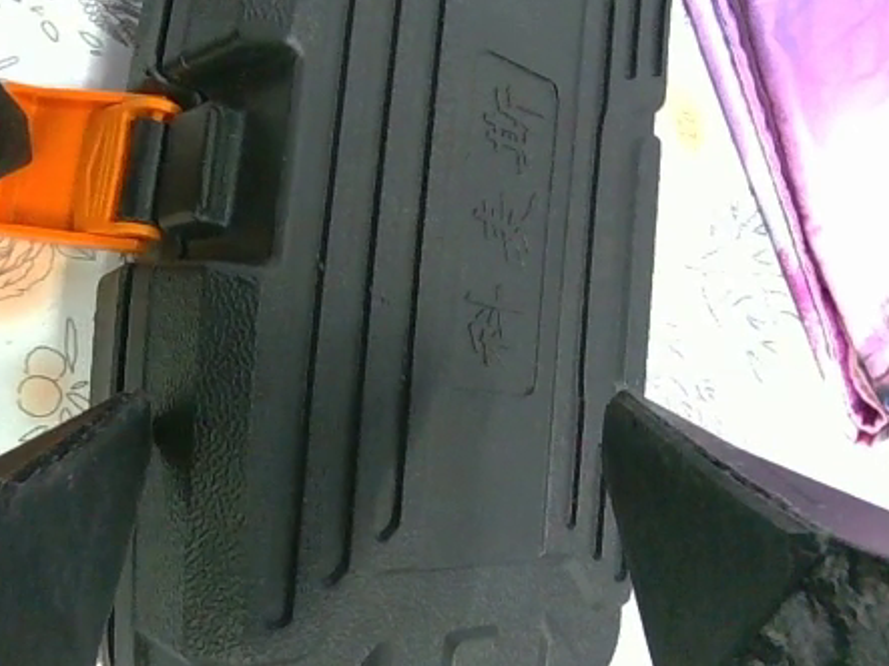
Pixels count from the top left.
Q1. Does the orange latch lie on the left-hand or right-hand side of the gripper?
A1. left

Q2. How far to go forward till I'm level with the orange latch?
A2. roughly 50 mm

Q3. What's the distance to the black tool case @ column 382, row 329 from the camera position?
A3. roughly 159 mm

